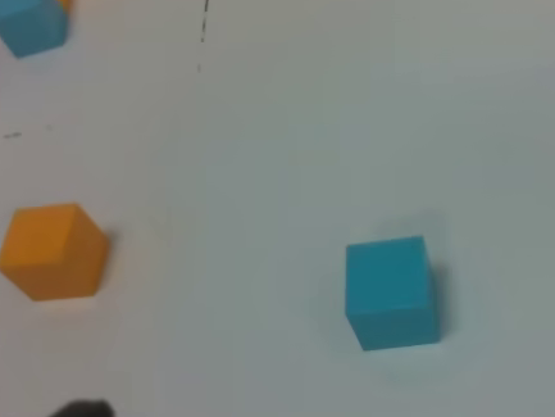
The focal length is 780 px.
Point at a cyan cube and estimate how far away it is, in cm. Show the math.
Pixel: (392, 291)
Opposite edges: (383, 241), (397, 347)
Span in pixels = √((397 - 383)² + (347 - 241)²) = 107 px
Real span ≈ 5.5 cm
Depth = focal length × real span / span in pixels = 780 × 5.5 / 107 = 40.1 cm
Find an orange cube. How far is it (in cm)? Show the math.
Pixel: (50, 253)
Opposite edges: (49, 206), (57, 299)
Span in pixels = √((57 - 49)² + (299 - 206)²) = 93 px
Real span ≈ 5.4 cm
Depth = focal length × real span / span in pixels = 780 × 5.4 / 93 = 45.3 cm
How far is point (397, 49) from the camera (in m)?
0.534
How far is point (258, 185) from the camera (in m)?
0.485
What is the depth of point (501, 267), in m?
0.416
